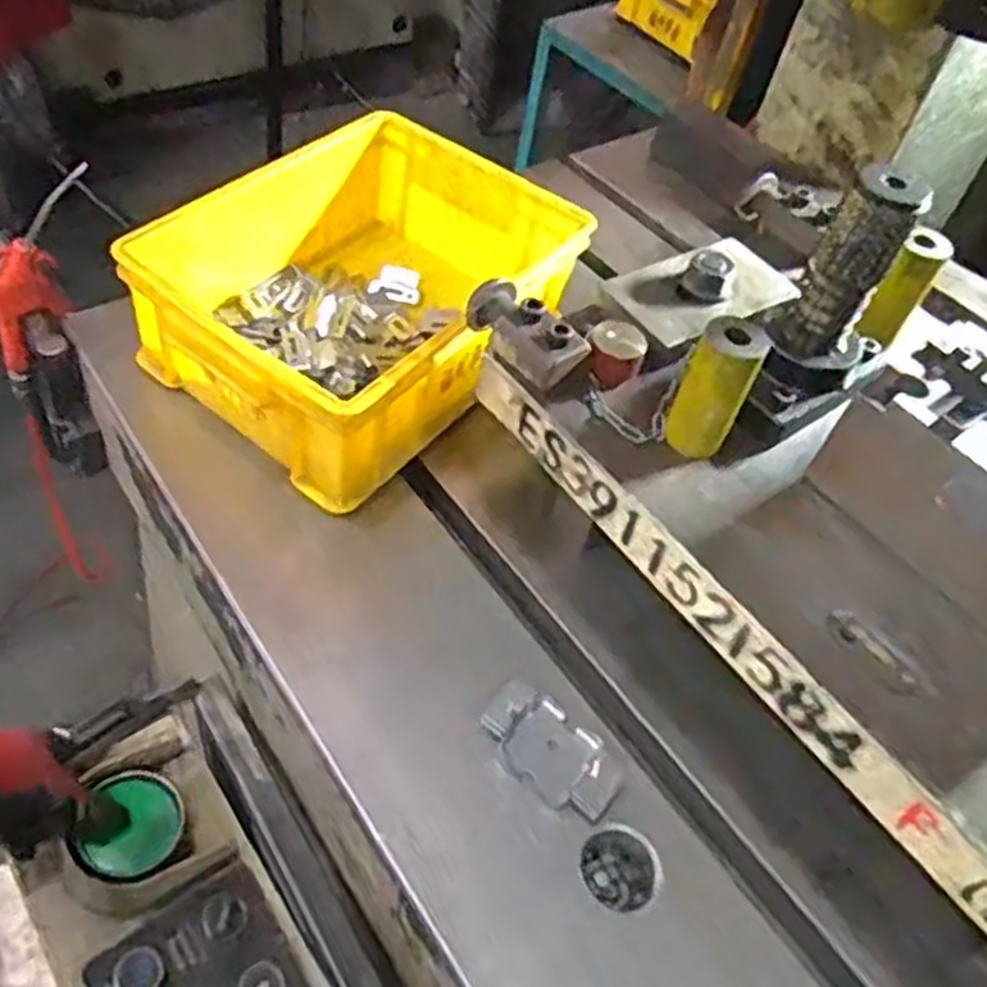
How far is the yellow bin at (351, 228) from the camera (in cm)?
80.2
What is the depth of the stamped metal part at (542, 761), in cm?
57.8
